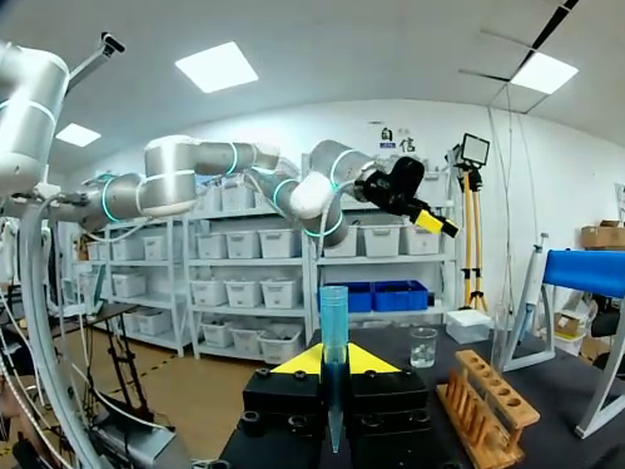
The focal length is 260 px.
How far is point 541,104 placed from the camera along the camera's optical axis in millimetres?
1910

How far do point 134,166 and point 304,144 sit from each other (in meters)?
2.573

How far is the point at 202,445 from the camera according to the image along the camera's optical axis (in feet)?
3.236

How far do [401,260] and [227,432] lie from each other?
1666 mm

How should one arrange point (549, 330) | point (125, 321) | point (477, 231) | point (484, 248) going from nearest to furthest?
point (549, 330)
point (477, 231)
point (484, 248)
point (125, 321)

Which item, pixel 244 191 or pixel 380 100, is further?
pixel 380 100

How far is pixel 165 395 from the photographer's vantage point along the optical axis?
4.772 feet

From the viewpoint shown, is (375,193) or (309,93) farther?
(309,93)

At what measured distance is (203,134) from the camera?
9.653 ft

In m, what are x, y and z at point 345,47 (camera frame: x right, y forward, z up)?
(0.227, 1.784, 1.563)

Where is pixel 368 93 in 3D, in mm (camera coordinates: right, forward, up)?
(564, 2486, 1511)

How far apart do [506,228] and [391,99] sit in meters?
1.874

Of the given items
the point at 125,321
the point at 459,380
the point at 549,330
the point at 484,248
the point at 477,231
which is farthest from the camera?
the point at 125,321

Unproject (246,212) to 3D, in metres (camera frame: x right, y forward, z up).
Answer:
(-0.563, 2.189, 0.188)

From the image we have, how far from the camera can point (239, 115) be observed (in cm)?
286.1

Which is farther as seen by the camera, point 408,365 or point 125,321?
point 125,321

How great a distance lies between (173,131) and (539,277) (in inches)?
153.15

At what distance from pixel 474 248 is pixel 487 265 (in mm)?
329

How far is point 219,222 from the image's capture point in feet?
8.886

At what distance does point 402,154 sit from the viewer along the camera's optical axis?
8.148ft

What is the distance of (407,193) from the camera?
0.467 meters

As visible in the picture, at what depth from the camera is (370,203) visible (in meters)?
1.941

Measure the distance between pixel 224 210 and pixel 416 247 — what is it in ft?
5.372
